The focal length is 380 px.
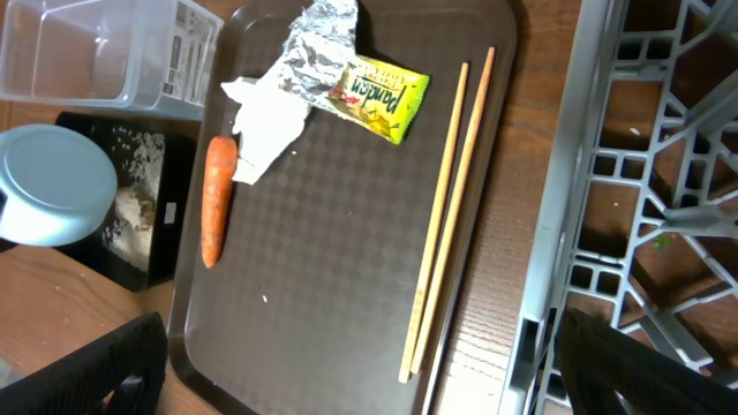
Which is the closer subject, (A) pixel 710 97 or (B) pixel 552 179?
(B) pixel 552 179

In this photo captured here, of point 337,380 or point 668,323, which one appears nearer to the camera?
point 668,323

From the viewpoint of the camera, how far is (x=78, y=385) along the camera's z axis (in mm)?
63

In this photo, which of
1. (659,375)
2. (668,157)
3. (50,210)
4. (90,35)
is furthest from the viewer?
(90,35)

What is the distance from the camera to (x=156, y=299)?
1.483 feet

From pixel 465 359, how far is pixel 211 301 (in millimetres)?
268

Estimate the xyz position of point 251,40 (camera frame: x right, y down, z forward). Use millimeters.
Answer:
(-116, -168, 381)

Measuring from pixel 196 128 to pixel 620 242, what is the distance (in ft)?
1.356

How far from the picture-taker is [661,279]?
0.211 m

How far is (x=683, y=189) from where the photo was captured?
19.6cm

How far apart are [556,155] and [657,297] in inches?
5.06

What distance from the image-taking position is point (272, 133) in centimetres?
34.6

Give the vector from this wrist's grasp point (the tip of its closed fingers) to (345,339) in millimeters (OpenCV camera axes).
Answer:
(-16, 77, 217)

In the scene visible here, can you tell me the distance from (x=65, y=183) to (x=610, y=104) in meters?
0.438

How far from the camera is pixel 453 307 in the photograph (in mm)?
270

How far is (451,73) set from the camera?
0.276 metres

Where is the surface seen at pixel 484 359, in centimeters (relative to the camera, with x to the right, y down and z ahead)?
(8.3, 10.7, 25.9)

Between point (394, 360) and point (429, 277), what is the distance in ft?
0.237

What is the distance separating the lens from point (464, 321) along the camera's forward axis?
0.876 feet

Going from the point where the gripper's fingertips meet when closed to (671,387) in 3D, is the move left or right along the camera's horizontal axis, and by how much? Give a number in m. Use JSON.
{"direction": "right", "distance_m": 0.051}

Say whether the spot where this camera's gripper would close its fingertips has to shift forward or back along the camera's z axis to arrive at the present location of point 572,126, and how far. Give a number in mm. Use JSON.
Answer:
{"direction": "forward", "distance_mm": 56}

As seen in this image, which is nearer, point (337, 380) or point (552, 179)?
point (552, 179)

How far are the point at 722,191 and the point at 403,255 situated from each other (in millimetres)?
189

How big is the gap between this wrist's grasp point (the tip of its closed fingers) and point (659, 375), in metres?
0.060

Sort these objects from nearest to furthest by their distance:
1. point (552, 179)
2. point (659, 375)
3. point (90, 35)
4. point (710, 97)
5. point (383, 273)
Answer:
point (659, 375) < point (552, 179) < point (710, 97) < point (383, 273) < point (90, 35)

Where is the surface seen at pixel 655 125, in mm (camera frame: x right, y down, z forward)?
(159, -44, 203)

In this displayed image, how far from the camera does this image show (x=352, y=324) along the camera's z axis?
1.013 ft
